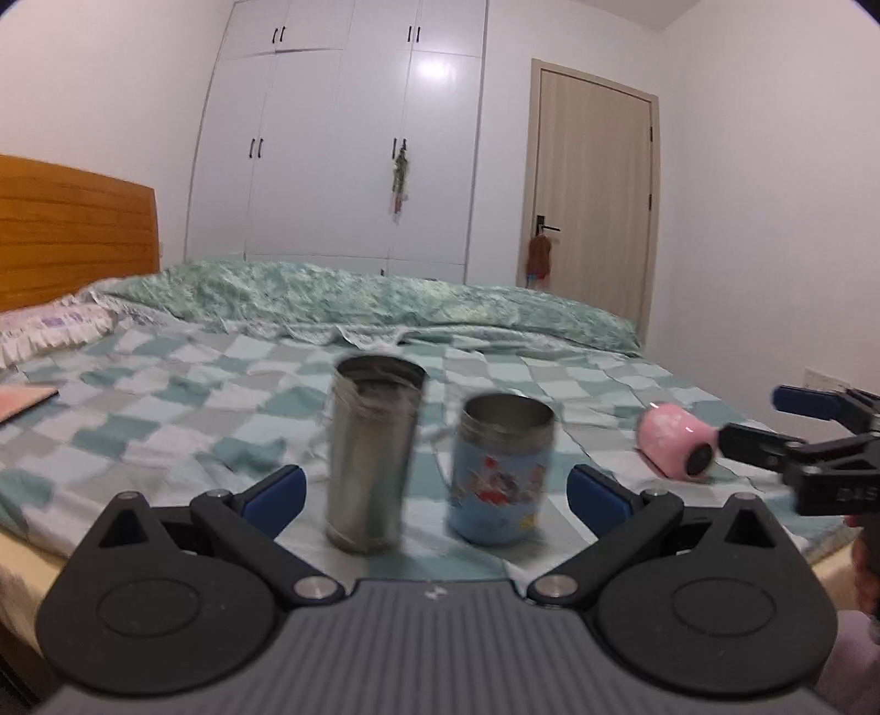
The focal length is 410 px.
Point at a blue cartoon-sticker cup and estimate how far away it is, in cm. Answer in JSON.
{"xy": [505, 433], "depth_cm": 29.5}
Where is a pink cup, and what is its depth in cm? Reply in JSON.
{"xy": [680, 443], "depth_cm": 43.0}
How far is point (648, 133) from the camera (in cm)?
220.3
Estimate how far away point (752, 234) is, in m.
1.539
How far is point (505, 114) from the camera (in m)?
2.136
